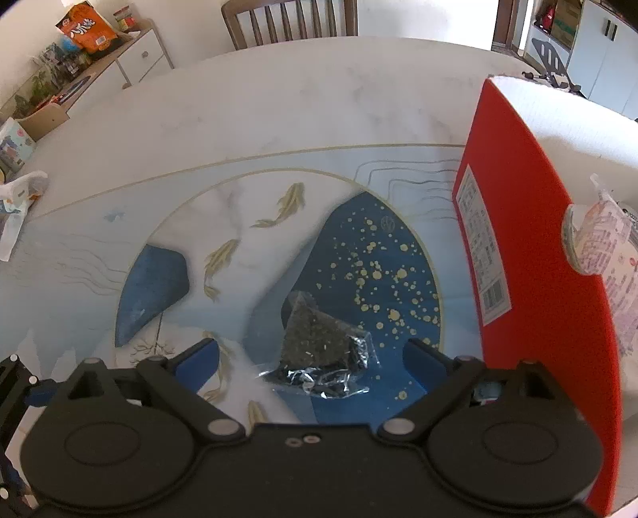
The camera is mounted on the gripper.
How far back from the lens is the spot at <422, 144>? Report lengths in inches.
9.3 in
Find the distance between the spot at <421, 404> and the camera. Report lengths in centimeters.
6.3 cm
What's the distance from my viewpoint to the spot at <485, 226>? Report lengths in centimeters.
15.2 cm
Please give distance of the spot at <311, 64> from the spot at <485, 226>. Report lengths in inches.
12.6 in
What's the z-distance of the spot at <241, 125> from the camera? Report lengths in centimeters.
28.0 cm
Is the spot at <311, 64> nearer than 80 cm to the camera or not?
Yes
